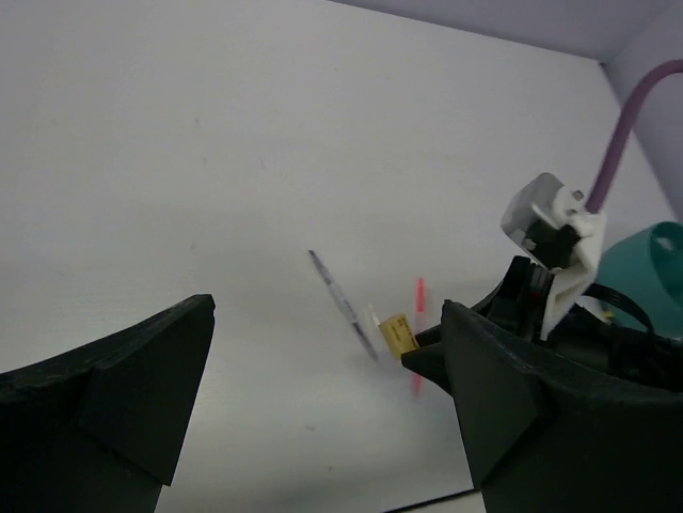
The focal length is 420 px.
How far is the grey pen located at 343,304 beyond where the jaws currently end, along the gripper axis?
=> Looking down the gripper's axis, the fingertips are behind the grey pen located at 343,304 by 0.170 m.
